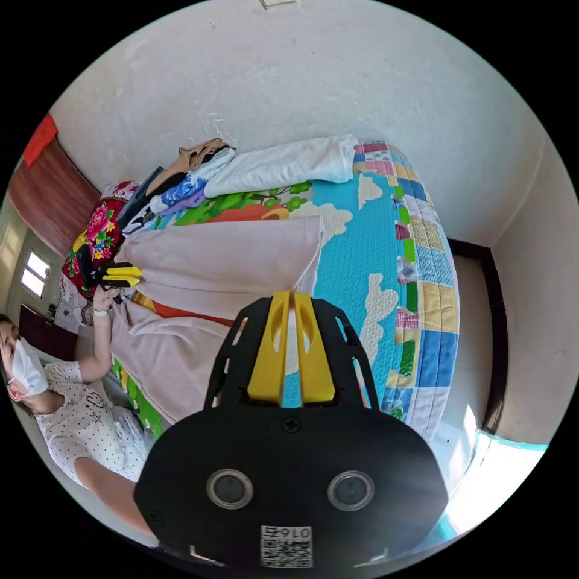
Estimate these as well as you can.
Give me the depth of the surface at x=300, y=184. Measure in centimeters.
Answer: The distance from the camera to the surface at x=300, y=184 is 43.9 centimeters.
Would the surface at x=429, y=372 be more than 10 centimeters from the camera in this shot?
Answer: yes
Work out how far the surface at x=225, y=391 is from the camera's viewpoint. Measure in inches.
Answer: The surface at x=225, y=391 sits 2.3 inches from the camera.
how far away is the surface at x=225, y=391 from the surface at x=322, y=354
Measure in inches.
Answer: The segment joining the surface at x=322, y=354 and the surface at x=225, y=391 has a length of 1.8 inches.
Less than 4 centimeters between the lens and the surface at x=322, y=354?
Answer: no
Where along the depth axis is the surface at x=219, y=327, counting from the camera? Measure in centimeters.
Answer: The camera sees the surface at x=219, y=327 at a depth of 29.2 centimeters.
